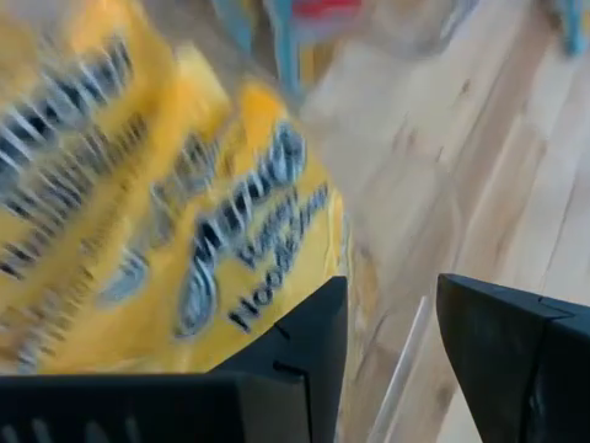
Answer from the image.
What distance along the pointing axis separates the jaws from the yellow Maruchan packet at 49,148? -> About 0.026 meters
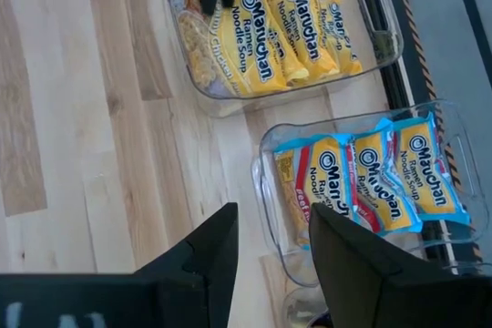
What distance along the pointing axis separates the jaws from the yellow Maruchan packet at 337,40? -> About 0.286 meters
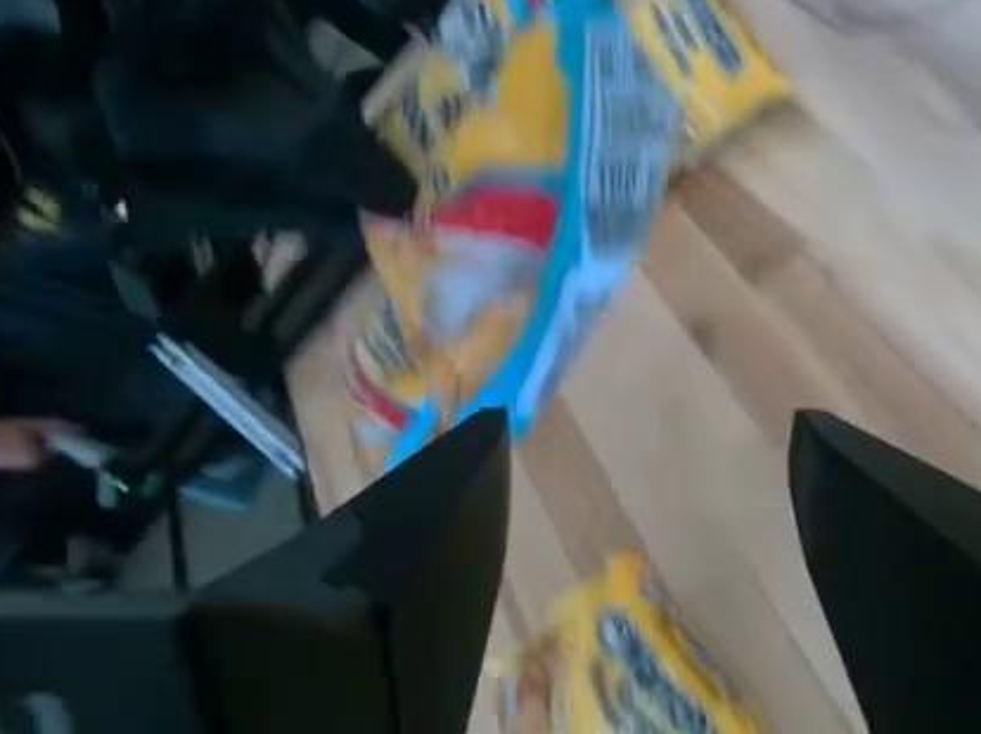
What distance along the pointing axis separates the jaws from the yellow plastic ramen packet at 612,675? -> About 0.168 meters
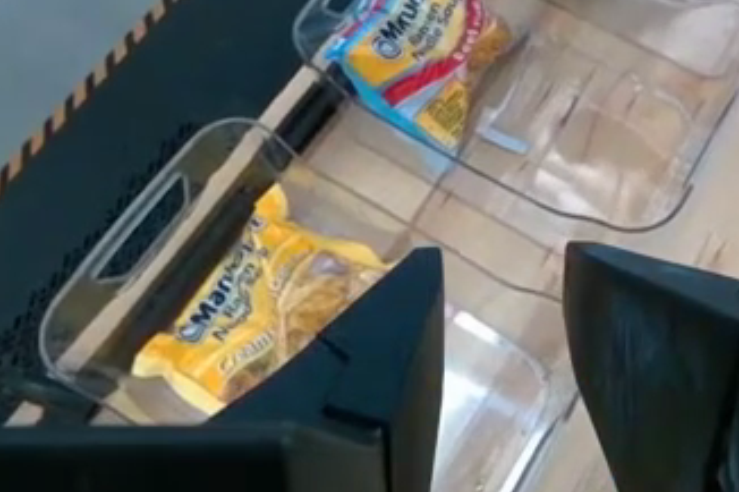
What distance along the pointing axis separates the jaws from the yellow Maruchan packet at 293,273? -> About 0.295 meters
